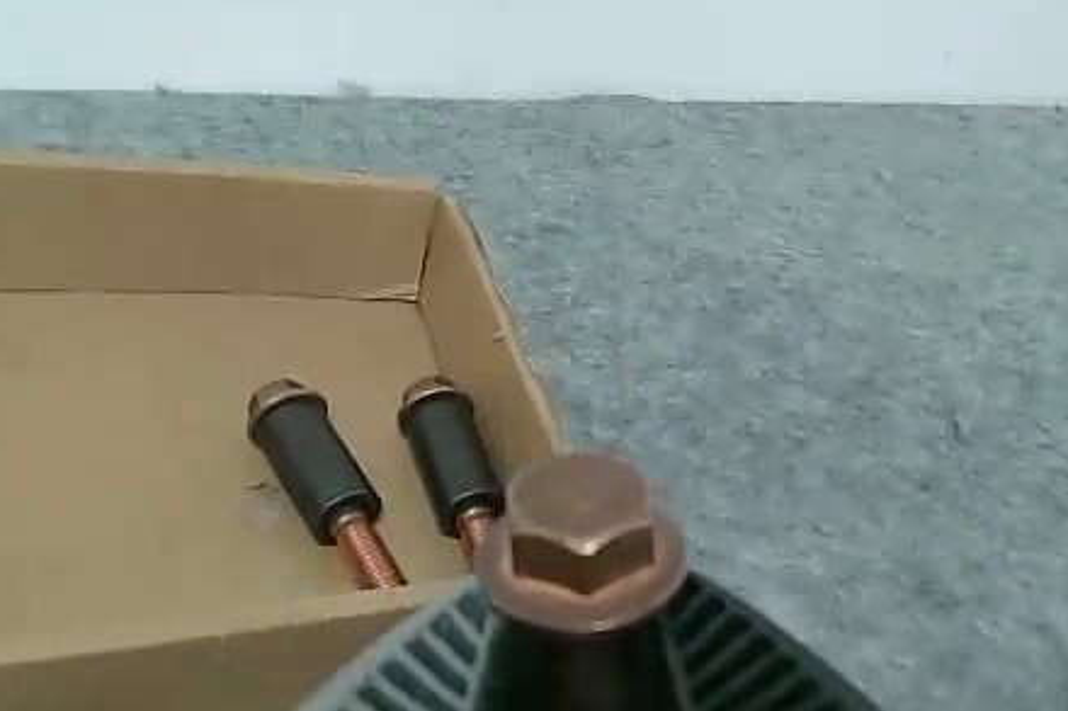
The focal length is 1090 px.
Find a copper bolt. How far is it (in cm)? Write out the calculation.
Location: (576, 542)
Opposite edges: (495, 607), (651, 495)
Size in the image = √((651 − 495)² + (607 − 495)²) = 192 px
Physical size ≈ 1.9 cm
Distance from the camera = focal length × physical size ÷ size in the image = 1090 × 1.9 ÷ 192 = 10.8 cm
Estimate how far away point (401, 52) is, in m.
0.44
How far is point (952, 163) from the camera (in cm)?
56.0
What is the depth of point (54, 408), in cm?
29.4
